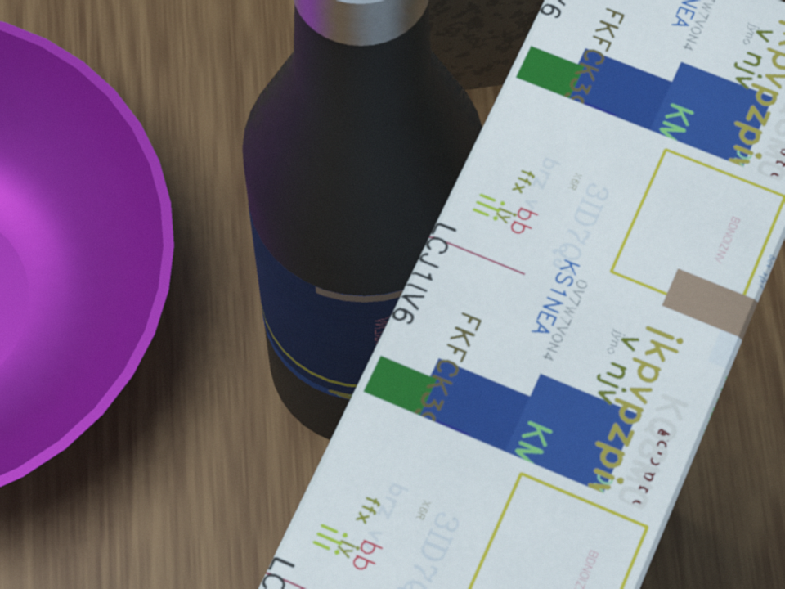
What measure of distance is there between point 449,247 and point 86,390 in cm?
28.5

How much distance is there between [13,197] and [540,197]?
33.6 centimetres

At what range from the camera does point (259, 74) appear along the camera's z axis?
69.1 centimetres

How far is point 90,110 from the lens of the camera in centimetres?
64.8

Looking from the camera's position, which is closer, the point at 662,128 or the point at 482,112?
the point at 662,128

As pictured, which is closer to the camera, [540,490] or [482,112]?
[540,490]

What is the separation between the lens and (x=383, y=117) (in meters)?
0.479

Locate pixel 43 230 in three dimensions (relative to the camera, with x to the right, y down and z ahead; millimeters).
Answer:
(-109, -20, 663)

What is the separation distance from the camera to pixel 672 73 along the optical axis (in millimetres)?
374

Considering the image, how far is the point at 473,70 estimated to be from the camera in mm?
678

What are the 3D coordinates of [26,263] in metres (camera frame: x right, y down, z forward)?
(-0.113, -0.010, 0.659)

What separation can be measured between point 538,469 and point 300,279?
200mm

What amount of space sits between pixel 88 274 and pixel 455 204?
0.306 meters

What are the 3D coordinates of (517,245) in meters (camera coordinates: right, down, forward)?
(0.021, -0.008, 0.361)

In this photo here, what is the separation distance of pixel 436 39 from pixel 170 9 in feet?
0.323

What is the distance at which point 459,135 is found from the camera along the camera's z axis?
507 mm

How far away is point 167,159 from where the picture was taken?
0.678 metres

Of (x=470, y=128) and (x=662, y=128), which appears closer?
(x=662, y=128)

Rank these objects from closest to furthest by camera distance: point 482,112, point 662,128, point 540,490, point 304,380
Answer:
point 540,490, point 662,128, point 304,380, point 482,112

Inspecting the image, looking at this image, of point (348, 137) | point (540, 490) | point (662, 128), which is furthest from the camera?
point (348, 137)

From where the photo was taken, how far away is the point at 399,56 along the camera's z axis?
46.0 cm

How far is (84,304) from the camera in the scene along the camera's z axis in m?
0.648

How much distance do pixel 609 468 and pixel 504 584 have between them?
2.6cm
